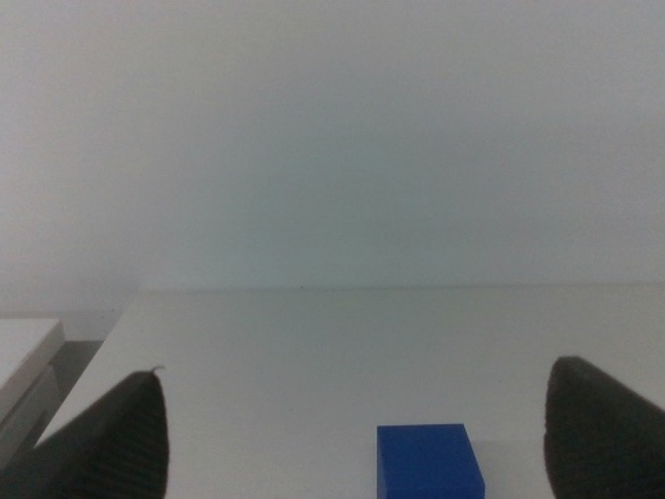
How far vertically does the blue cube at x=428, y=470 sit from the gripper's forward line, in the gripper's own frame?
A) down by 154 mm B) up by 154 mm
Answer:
A
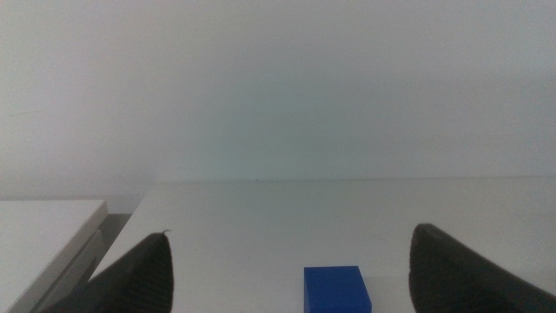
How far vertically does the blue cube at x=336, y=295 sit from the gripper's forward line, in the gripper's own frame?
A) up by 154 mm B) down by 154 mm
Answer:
B
